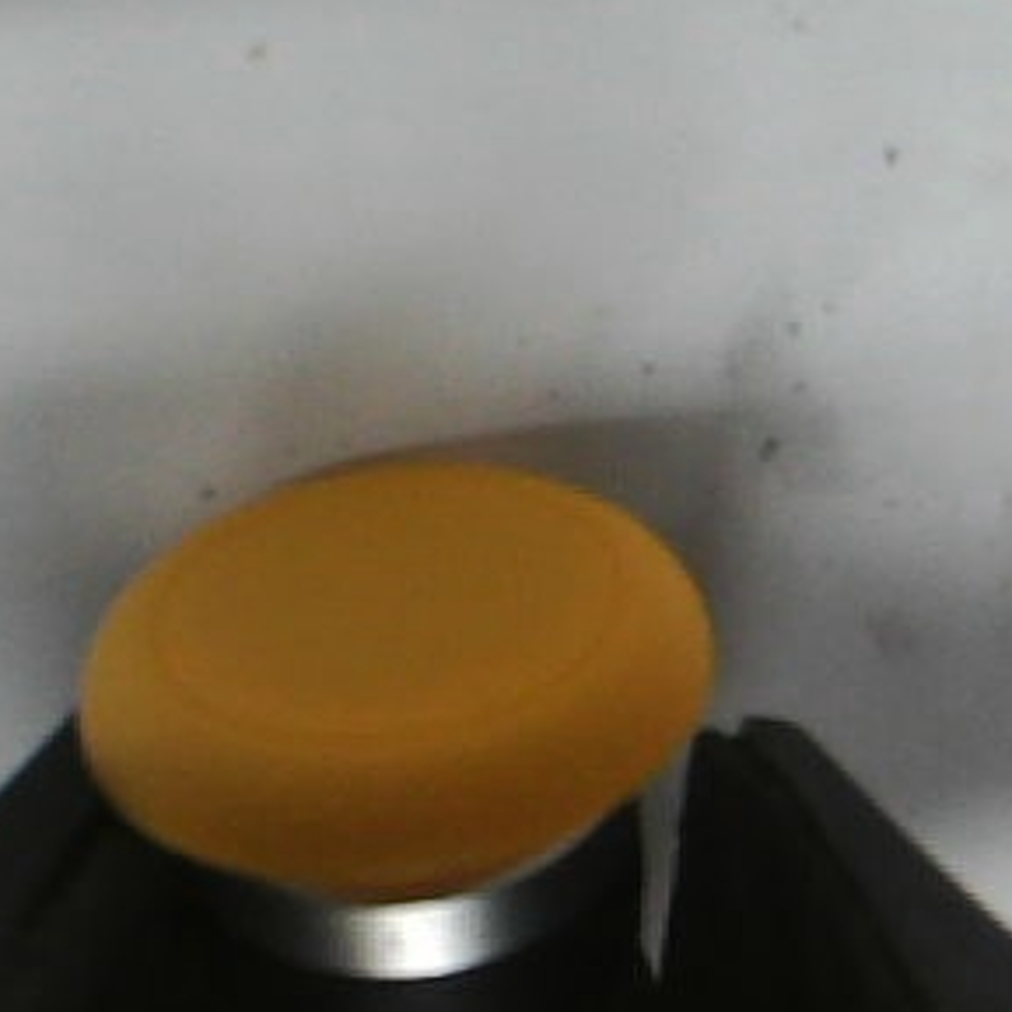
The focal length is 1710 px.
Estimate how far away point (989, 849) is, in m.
0.143
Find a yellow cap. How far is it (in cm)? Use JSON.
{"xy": [404, 674], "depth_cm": 10.2}
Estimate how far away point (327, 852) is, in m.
0.095
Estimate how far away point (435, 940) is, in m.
0.103
